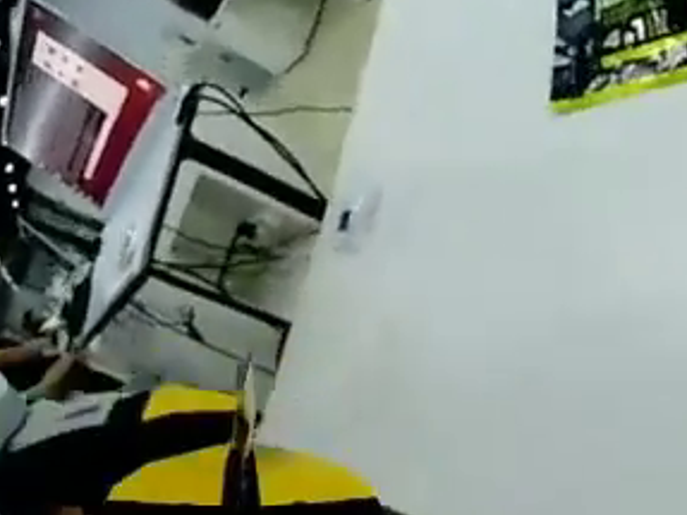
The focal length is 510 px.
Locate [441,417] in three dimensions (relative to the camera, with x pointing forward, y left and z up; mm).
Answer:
(305, -64, -100)

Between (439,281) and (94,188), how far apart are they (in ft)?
2.051

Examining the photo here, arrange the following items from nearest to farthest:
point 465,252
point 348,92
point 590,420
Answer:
point 590,420 → point 465,252 → point 348,92

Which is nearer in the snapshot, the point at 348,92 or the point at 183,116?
the point at 183,116

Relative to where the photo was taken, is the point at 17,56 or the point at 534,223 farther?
the point at 17,56

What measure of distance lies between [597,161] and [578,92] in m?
0.060

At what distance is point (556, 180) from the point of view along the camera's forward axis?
0.987 ft

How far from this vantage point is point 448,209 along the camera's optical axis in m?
0.384

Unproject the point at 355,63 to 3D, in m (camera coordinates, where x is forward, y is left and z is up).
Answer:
(2.760, -0.097, 1.101)

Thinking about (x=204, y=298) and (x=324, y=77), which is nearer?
(x=204, y=298)

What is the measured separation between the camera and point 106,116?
610 mm

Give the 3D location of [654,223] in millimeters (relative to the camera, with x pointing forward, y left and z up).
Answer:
(230, -165, 14)

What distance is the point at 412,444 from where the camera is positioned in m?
0.314

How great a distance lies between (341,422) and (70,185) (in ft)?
2.128

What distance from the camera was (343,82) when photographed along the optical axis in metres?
2.815

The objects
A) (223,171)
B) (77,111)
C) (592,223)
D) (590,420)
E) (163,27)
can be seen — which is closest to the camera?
(590,420)

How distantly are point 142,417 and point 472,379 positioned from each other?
19.5 cm

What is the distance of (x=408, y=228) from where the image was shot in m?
0.421

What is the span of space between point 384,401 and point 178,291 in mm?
1446

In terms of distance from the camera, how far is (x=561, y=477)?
219 mm

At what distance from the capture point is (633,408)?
0.204m

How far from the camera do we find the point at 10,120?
665 millimetres

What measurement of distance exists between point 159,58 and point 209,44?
0.561 meters
